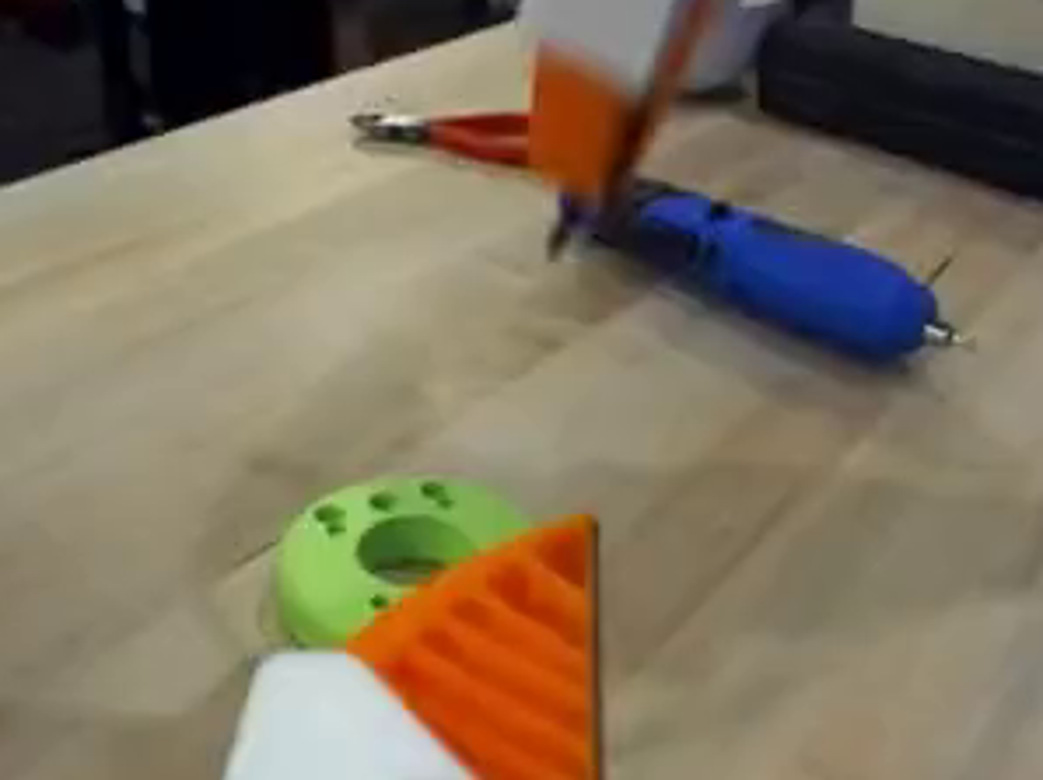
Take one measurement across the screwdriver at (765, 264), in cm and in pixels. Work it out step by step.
True span ~ 4.3 cm
Edges: (747, 314), (780, 226)
Span in the image = sqrt((780 - 747)**2 + (314 - 226)**2) = 94 px
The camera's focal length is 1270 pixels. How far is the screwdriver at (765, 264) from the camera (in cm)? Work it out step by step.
Distance from the camera = focal length * true span / span in the image = 1270 * 4.3 / 94 = 58.1 cm
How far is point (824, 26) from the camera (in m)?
0.83
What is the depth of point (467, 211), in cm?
69.3
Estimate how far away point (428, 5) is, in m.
2.34
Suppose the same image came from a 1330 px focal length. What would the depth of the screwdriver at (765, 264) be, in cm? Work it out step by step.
Distance from the camera = focal length * true span / span in the image = 1330 * 4.3 / 94 = 60.8 cm
